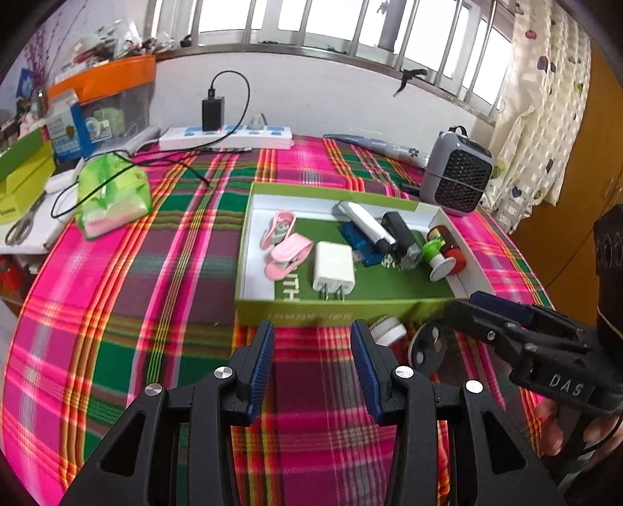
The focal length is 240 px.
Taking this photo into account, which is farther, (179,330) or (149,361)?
(179,330)

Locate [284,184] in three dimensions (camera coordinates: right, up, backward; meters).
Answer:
(-0.028, 0.084, -0.240)

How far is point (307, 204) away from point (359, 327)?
0.600 feet

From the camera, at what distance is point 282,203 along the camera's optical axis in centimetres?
25.6

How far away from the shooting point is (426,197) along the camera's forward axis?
0.333 metres

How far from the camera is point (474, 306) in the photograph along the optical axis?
0.121 m

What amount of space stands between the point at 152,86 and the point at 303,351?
722mm

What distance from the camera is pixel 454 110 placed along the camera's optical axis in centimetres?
54.5

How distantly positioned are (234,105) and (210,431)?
67.3cm

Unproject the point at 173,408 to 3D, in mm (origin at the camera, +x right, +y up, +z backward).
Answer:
(-46, -48, -60)

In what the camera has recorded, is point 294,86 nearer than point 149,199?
No

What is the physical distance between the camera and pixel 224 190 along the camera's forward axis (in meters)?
0.273

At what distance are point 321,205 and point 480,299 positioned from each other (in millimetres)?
189

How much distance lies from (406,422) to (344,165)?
1.342ft

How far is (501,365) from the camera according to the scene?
170mm

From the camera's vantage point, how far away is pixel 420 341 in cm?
15.7

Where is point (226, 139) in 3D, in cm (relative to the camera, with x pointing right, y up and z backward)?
(-15.0, 22.2, -36.4)

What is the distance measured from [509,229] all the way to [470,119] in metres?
0.508

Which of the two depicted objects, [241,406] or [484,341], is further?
[484,341]

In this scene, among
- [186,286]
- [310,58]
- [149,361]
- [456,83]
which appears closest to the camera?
[149,361]

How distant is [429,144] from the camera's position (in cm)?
63.9

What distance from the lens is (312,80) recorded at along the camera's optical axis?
1.589 feet

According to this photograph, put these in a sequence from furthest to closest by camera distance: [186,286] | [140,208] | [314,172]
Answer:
1. [314,172]
2. [140,208]
3. [186,286]
